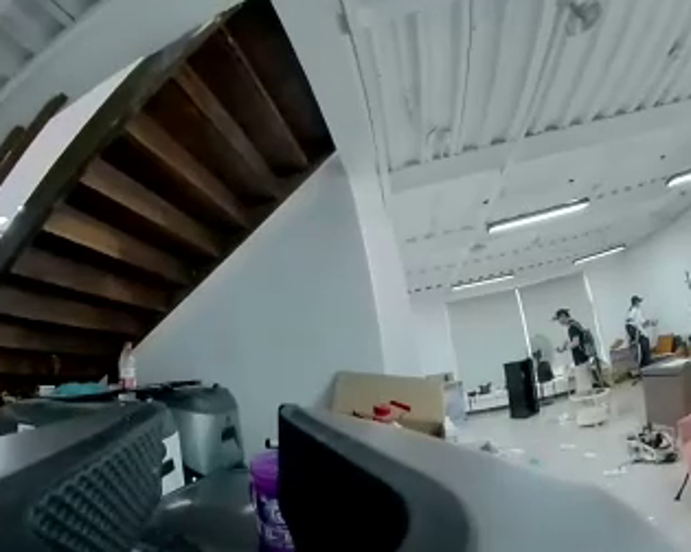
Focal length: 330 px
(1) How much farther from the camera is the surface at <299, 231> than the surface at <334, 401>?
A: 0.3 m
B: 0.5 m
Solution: A: 0.3 m
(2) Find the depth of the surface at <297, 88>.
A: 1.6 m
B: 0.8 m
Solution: A: 1.6 m
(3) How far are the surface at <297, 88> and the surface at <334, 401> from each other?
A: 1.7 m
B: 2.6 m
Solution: A: 1.7 m
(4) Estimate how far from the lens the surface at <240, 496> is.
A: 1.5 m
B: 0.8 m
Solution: B: 0.8 m
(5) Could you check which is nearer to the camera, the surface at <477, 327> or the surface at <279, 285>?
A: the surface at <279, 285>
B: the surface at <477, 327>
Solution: A: the surface at <279, 285>
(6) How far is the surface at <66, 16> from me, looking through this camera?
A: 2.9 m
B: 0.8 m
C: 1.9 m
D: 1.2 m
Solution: B: 0.8 m
